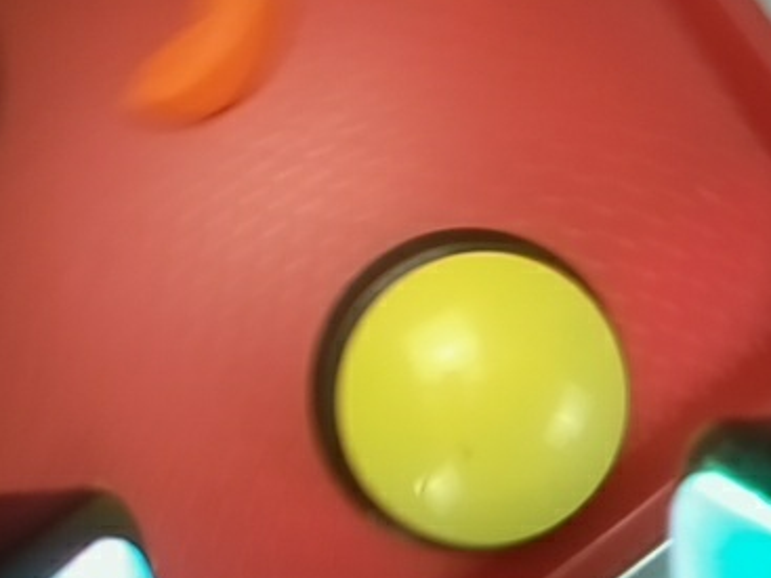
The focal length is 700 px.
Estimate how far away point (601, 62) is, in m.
0.213
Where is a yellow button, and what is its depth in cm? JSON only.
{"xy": [482, 396], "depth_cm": 16.5}
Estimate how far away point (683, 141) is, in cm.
21.1
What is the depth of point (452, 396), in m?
0.164
